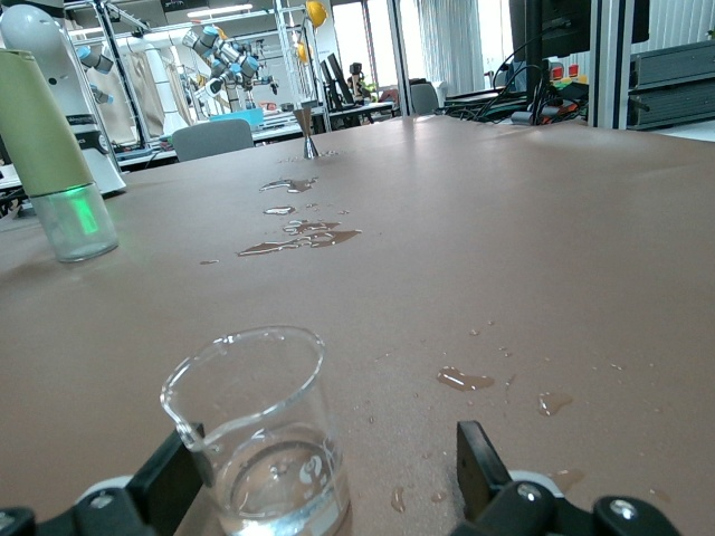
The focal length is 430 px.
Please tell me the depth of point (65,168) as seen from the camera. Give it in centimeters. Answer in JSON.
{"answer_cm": 49.3}
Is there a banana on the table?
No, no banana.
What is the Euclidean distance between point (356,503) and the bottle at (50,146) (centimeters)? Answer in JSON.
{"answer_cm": 52.7}
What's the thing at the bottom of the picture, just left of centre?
It's a clear glass cup with some clear liquid in it.
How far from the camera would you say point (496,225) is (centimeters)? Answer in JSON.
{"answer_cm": 39.4}
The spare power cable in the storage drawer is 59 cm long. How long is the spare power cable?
59 cm
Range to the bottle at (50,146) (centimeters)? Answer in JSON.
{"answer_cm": 48.1}
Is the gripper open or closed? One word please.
Open
